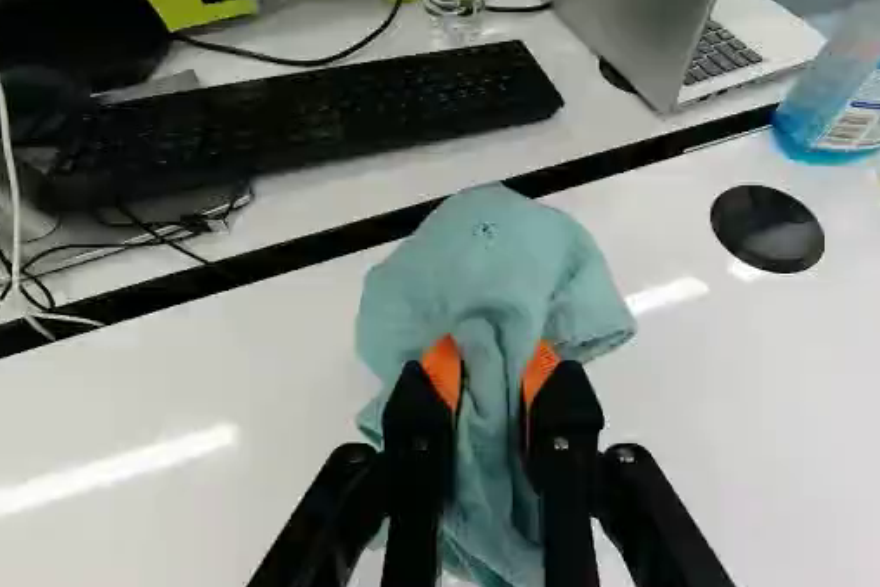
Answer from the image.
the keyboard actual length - 43.4 cm
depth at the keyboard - 35.7 cm
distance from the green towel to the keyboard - 29.5 cm
